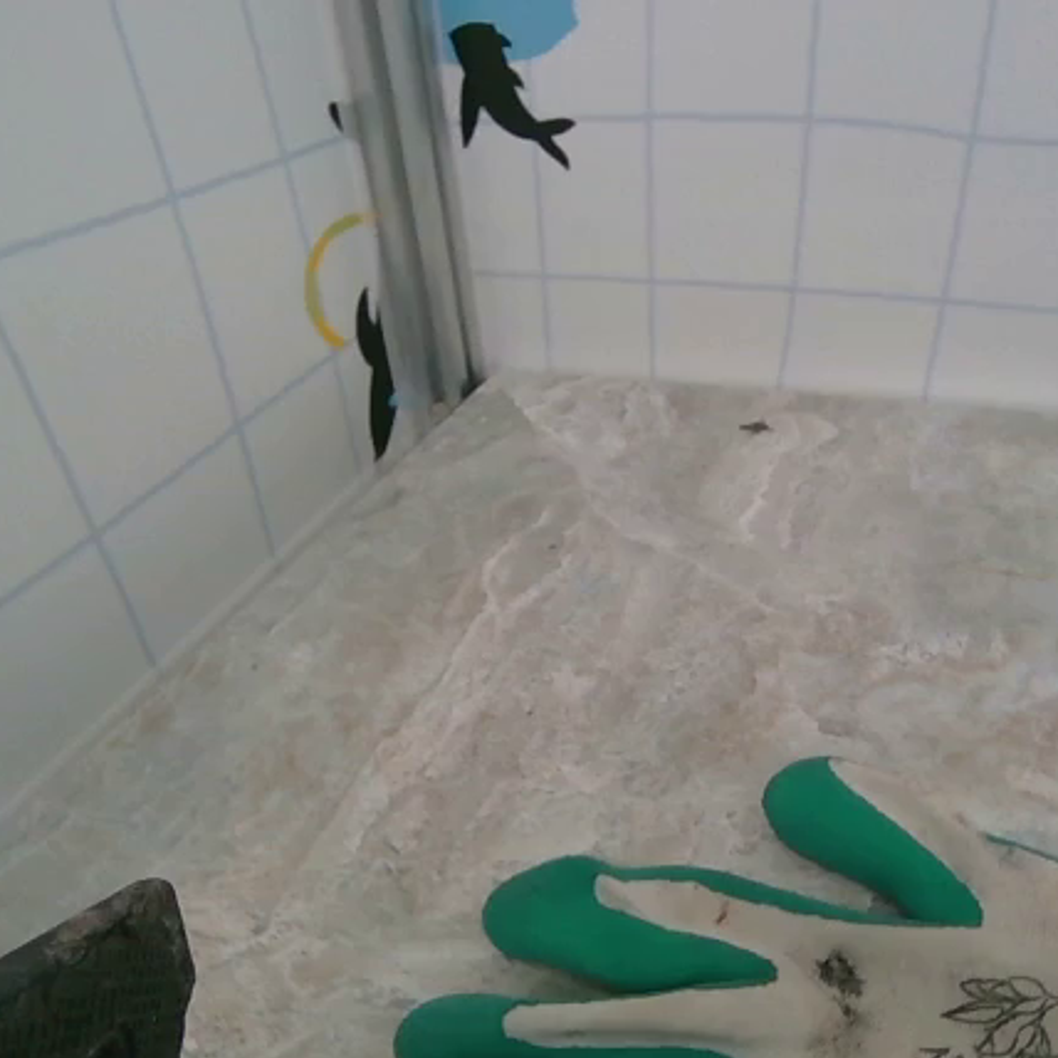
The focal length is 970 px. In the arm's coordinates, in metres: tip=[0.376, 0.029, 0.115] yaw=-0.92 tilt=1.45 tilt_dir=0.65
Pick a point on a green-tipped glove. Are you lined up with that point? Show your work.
Green-tipped glove: pixel (839, 1002)
Going straight down, the gripper lands: below the picture
Gap right in the picture ≈ 0.034 m
Gap up in the picture ≈ 0.053 m
Picture right, in the arm's axes = (cos(yaw), sin(yaw)) = (cos(-0.92), sin(-0.92)) = (0.606, -0.796)
Picture up, in the arm's axes = (-sin(yaw), cos(yaw)) = (0.796, 0.606)
Move = gap right · picture right + gap up · picture up = 0.034 · (0.606, -0.796) + 0.053 · (0.796, 0.606) = (0.063, 0.005) m
New position = tip + move = (0.376, 0.029) + (0.063, 0.005) = (0.439, 0.034) m
Length of the move = √(0.063² + 0.005²) = 0.063 m
Lined up (within 0.02 m)? 0.063 ≥ 0.02, so no
